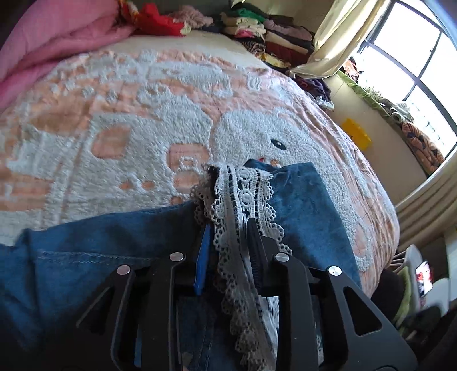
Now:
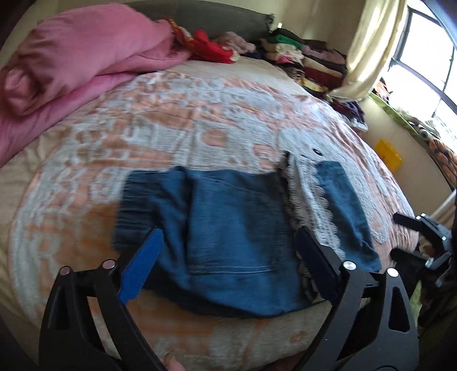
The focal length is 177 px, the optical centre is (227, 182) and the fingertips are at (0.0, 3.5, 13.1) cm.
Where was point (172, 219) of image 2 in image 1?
out of view
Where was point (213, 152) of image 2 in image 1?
[102, 171]
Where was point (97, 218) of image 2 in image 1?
out of view
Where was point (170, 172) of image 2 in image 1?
[18, 247]
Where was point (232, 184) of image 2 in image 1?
[105, 253]
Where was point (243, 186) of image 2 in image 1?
[128, 252]
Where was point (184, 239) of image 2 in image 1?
out of view
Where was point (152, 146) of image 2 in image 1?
[33, 172]
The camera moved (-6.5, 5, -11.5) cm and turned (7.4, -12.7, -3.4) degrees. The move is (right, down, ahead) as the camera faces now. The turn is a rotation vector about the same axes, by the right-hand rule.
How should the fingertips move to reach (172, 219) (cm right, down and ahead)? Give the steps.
Match in image 1: out of view, so can't triangulate
Depth ≈ 14.0 cm
Right of the camera ≈ -4.6 cm
Down from the camera ≈ 3.0 cm
From the fingertips = (right, down, depth) - fingertips = (-4.6, 3.0, 14.0) - (0.0, 3.5, 13.1) = (-4.6, -0.5, 0.9) cm
If I closed now, would that point be between the fingertips? maybe
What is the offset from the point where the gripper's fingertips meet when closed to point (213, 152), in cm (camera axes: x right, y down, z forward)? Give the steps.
Match in image 1: (102, 171)
Lens distortion: too large to triangulate
Depth ≈ 27.9 cm
Right of the camera = (x - centre x) × depth / focal length = (213 - 227) × 27.9 / 177 = -2.2 cm
Down from the camera = (y - centre y) × depth / focal length = (152 - 182) × 27.9 / 177 = -4.7 cm
From the fingertips = (right, down, depth) - fingertips = (-2.2, -4.7, 27.9) - (0.0, 3.5, 13.1) = (-2.2, -8.2, 14.8) cm
If I closed now, would that point be between the fingertips? no
